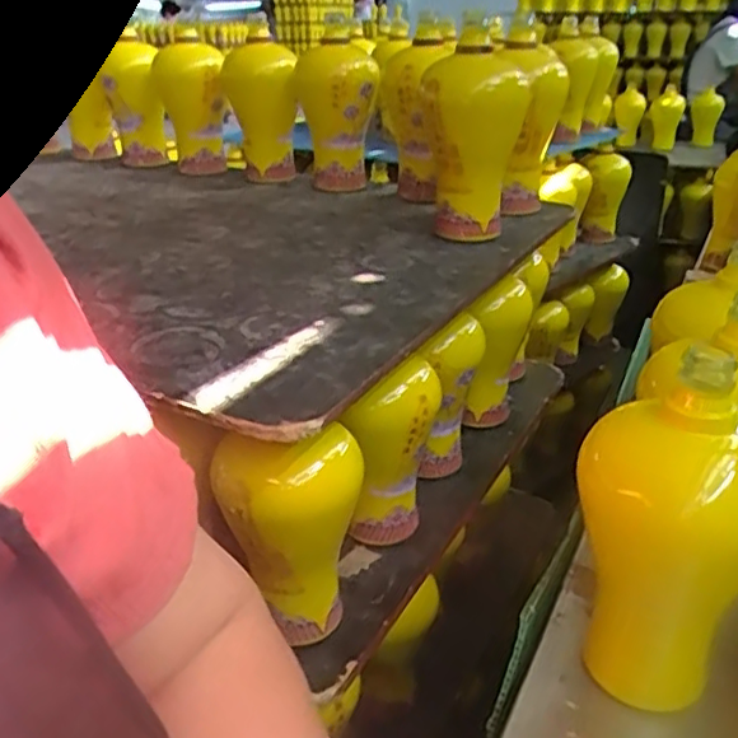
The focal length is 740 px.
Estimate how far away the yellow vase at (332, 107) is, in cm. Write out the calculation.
Endpoints: (337, 42), (337, 192)
True size: about 16.3 cm
Apparent size = 192 - 42 = 150 px
Distance = focal length * true size / apparent size = 740 * 16.3 / 150 = 80.4 cm
